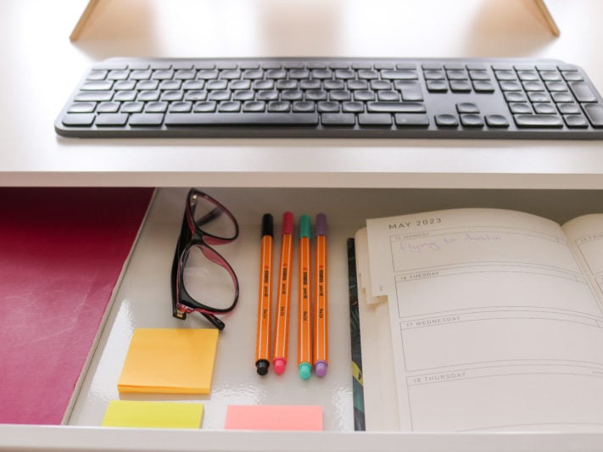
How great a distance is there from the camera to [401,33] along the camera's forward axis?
0.72 metres

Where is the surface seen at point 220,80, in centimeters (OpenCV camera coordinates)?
(-9, -17, 62)

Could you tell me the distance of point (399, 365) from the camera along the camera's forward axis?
480mm

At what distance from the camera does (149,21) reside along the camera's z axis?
775 millimetres

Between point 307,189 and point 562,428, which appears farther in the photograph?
point 307,189

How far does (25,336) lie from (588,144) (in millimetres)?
585

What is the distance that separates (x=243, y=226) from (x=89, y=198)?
205 mm

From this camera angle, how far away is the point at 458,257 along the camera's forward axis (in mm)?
556

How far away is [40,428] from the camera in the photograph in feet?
1.12

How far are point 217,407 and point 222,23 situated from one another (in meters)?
0.52

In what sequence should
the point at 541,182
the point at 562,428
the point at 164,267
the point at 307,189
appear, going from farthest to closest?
the point at 307,189
the point at 164,267
the point at 541,182
the point at 562,428

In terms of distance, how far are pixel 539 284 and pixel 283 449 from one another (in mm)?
323

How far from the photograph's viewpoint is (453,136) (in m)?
0.55

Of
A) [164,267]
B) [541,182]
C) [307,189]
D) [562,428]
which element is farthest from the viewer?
[307,189]

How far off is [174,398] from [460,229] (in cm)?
34

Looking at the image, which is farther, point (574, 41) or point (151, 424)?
point (574, 41)

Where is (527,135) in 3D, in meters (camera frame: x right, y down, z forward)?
(0.23, -0.09, 0.55)

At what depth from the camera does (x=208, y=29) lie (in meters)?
0.75

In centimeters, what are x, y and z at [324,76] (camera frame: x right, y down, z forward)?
(3, -17, 62)

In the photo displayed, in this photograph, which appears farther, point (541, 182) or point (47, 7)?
point (47, 7)

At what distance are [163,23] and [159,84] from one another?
19 cm

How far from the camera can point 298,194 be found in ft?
2.41

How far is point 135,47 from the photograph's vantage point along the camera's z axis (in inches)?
28.4
